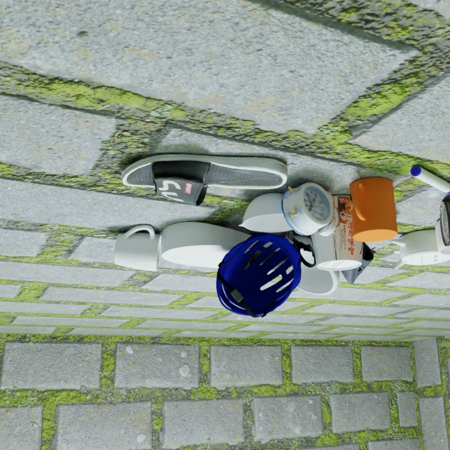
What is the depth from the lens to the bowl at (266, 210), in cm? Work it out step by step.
Edge pixels: (239, 225), (290, 226)
Physical span parallel to the image plane: about 9.3 cm
Span in the image = sqrt((290 - 239)^2 + (226 - 225)^2) = 51 px
Focal length: about 570 px
Depth = focal length * physical span / span in the image = 570 * 9.3 / 51 = 103.9 cm
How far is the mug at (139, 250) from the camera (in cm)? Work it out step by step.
Edge pixels: (139, 224), (139, 270)
Physical span parallel to the image plane: about 9.7 cm
Span in the image = 270 - 224 = 46 px
Depth = focal length * physical span / span in the image = 570 * 9.7 / 46 = 120.2 cm
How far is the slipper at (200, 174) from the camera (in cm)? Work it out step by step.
Edge pixels: (121, 175), (286, 182)
Physical span parallel to the image plane: about 26.2 cm
Span in the image = sqrt((286 - 121)^2 + (182 - 175)^2) = 165 px
Depth = focal length * physical span / span in the image = 570 * 26.2 / 165 = 90.5 cm
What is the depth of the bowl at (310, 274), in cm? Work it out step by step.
Edge pixels: (286, 232), (333, 292)
Physical span parallel to the image plane: about 17.6 cm
Span in the image = sqrt((333 - 286)^2 + (292 - 232)^2) = 76 px
Depth = focal length * physical span / span in the image = 570 * 17.6 / 76 = 132.0 cm
